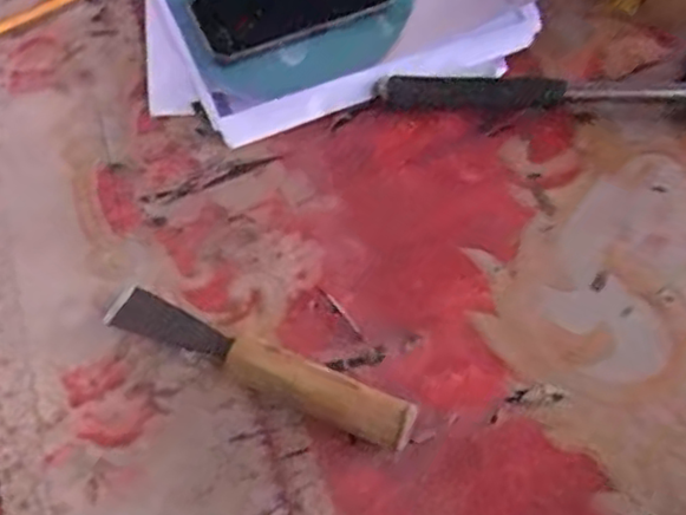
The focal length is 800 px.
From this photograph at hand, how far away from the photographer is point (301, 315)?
0.56 meters

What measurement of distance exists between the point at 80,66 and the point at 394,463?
41.6 centimetres

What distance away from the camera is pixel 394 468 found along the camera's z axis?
19.58 inches

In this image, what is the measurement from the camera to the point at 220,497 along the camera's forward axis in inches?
19.51

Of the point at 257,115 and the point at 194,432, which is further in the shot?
the point at 257,115

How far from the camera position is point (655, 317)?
548mm

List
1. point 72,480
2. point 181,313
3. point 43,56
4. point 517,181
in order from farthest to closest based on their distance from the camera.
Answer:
point 43,56, point 517,181, point 181,313, point 72,480

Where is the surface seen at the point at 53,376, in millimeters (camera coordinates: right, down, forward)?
(-188, 77, 527)

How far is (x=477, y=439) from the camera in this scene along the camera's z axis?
508 mm

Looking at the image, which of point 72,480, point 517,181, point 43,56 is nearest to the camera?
point 72,480

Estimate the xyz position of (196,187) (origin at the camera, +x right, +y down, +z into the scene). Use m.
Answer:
(-0.111, -0.053, 0.610)

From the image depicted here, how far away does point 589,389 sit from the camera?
52.7 cm

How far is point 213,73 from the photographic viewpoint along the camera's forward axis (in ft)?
2.08

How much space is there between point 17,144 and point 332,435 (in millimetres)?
342

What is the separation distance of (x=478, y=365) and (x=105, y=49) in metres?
0.41

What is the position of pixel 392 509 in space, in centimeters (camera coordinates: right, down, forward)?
(3.0, 15.3, 48.6)

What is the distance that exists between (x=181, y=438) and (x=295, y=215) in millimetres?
181

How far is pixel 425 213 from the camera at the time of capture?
59.7 centimetres

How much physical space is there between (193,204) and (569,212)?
0.918ft

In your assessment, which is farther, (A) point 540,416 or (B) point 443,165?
(B) point 443,165

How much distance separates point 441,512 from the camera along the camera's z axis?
486 mm

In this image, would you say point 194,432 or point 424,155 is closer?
point 194,432

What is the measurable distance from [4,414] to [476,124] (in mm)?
394
